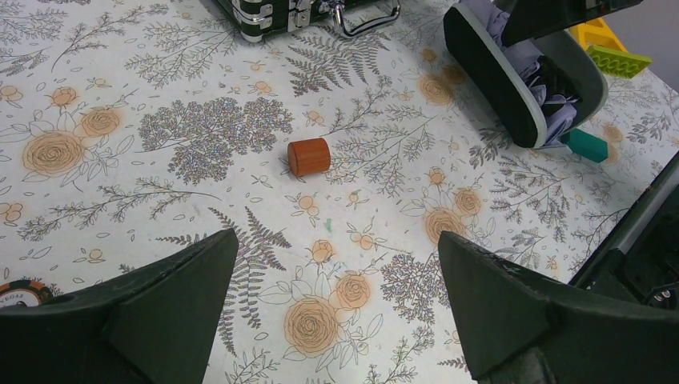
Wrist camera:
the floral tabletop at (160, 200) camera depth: 26 centimeters
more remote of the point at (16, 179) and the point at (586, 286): the point at (586, 286)
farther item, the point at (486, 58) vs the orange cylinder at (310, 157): the point at (486, 58)
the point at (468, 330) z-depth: 12 centimeters
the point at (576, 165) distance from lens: 39 centimeters
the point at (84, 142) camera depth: 27 centimeters
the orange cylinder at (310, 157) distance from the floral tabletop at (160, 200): 12 centimeters
